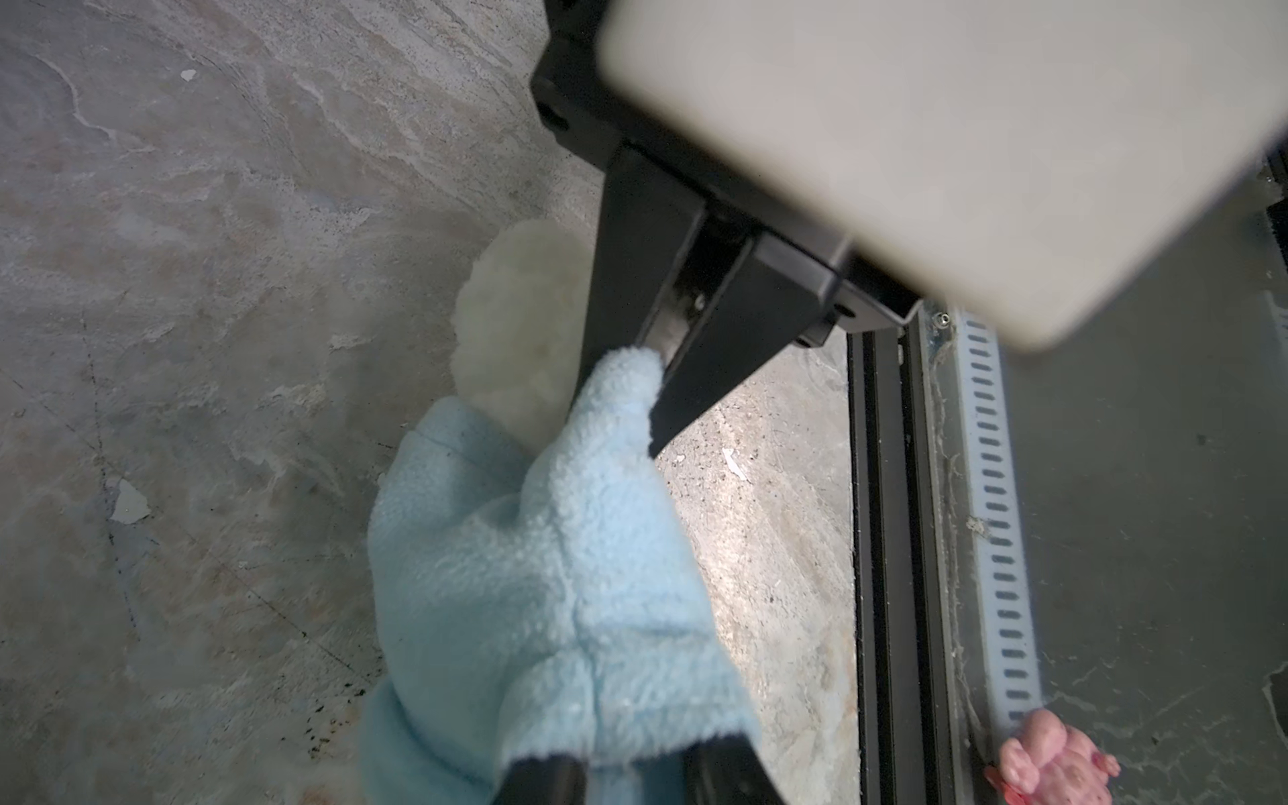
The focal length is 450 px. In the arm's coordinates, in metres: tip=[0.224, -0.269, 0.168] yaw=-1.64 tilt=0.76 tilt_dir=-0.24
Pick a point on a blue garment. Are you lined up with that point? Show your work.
Blue garment: at (547, 624)
Spot straight below the gripper: (630, 675)
Offset right in the image ≈ -0.018 m
Offset up in the image ≈ 0.012 m
Image right, in the arm's axes = (cos(yaw), sin(yaw)) = (cos(-1.64), sin(-1.64)) = (-0.069, -0.998)
Image up, in the arm's axes = (-sin(yaw), cos(yaw)) = (0.998, -0.069)
Move = offset right × image right + offset up × image up = -0.018 × (-0.069, -0.998) + 0.012 × (0.998, -0.069) = (0.013, 0.017) m
Goal = tip + move = (0.224, -0.269) + (0.013, 0.017) = (0.237, -0.252) m
Distance to move = √(0.013² + 0.017²) = 0.021 m
Lined up (within 0.02 m)? 0.021 ≥ 0.02, so no
